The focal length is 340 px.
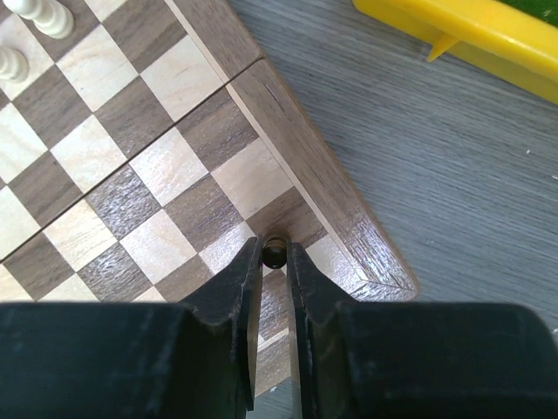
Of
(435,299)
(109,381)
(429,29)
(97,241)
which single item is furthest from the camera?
(435,299)

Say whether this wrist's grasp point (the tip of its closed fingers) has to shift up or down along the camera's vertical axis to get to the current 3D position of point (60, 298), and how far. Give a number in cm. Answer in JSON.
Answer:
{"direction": "down", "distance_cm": 3.0}

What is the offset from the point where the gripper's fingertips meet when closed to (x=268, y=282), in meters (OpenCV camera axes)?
(-0.004, 0.020, 0.028)

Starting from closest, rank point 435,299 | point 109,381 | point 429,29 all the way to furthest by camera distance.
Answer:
point 109,381 → point 429,29 → point 435,299

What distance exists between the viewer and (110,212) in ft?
0.573

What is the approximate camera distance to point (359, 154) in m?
0.189

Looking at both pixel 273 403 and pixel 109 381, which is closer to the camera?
pixel 109 381

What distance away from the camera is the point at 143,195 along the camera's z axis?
0.172m

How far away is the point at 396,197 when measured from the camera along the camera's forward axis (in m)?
0.192

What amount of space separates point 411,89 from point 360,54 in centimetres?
3.3

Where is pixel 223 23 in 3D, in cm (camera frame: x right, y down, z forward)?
(-2.6, -8.6, 15.7)

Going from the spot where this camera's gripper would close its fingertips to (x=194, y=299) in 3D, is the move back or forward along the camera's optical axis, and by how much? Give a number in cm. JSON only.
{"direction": "back", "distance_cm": 6.6}

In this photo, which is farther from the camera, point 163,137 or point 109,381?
point 163,137

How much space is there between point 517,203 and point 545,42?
3.79 inches

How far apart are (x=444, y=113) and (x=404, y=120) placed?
2.1 cm

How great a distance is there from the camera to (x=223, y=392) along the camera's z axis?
6.5cm

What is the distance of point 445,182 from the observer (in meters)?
0.190

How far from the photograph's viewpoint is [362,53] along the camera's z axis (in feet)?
0.592

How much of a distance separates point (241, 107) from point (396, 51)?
0.291 feet

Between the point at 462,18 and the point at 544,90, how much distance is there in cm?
8.1

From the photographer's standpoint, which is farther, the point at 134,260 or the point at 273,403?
the point at 273,403

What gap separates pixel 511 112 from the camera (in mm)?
182

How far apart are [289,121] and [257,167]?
0.087ft

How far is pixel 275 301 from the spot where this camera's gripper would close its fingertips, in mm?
42

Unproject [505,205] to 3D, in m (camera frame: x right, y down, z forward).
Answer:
(0.126, -0.002, 0.190)

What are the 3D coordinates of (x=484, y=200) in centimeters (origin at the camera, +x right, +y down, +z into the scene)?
(11.4, -0.5, 19.0)

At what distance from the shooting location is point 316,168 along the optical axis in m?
0.166
